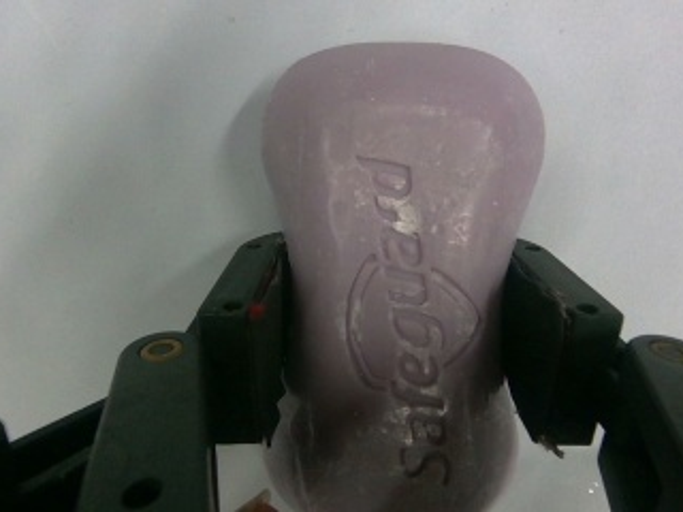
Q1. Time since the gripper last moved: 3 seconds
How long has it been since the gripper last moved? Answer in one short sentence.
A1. It has been 3 seconds since the gripper last moved.

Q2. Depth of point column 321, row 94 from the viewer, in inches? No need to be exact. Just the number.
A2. 3

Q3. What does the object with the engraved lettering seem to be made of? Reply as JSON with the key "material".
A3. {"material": "soap"}

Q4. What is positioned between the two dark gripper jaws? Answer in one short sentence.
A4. A bar of soap is between the two jaws.

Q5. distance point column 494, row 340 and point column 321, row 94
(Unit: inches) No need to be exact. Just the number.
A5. 2

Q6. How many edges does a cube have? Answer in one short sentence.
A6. A cube has 12 edges.

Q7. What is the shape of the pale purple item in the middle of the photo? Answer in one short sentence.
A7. It has a rounded hourglass shape with a narrower middle.

